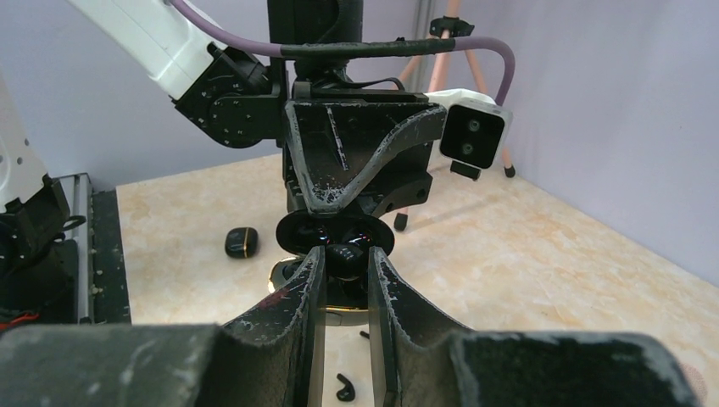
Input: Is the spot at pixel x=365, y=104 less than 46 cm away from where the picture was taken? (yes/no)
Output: yes
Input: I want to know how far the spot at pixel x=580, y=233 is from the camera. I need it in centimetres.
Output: approximately 60.1 cm
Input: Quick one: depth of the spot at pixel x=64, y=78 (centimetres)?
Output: approximately 57.3 cm
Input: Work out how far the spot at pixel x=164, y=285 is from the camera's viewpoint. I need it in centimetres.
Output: approximately 45.7 cm
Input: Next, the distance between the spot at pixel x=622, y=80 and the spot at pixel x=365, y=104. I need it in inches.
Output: approximately 21.3 in
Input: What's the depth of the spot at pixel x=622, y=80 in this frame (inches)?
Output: approximately 21.9 in
